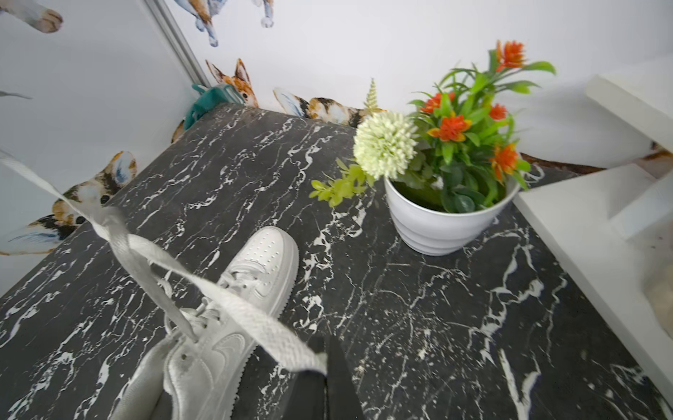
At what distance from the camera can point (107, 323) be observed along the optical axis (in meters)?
0.345

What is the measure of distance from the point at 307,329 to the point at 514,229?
295 millimetres

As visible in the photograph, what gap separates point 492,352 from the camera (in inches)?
10.15

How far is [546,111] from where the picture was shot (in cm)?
35.3

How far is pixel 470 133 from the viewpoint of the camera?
22.3 cm

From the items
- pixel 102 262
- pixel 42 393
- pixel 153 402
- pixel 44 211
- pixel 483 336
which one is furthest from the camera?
pixel 44 211

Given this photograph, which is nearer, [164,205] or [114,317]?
[114,317]

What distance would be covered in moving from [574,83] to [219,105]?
72.8 cm

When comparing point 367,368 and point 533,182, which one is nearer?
point 367,368

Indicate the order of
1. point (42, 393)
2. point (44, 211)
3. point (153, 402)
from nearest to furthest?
point (153, 402) → point (42, 393) → point (44, 211)

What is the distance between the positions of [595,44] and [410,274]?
32.2cm

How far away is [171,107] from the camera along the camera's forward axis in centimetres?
63.8

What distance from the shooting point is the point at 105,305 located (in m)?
0.363

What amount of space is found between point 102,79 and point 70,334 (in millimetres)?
485

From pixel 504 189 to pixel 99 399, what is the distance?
0.523m

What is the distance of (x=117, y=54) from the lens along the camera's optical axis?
0.513 m

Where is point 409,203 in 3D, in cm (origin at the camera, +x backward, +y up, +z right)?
(-23.8, 0.6, 7.0)

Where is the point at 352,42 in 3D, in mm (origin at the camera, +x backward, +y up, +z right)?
(-413, 266, 26)

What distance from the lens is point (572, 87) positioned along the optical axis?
1.060 feet

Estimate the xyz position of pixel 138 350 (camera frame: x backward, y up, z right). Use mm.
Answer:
(-315, -181, -273)

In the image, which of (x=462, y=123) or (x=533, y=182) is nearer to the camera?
(x=462, y=123)

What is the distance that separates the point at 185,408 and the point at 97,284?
344 mm

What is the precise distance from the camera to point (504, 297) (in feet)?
0.934
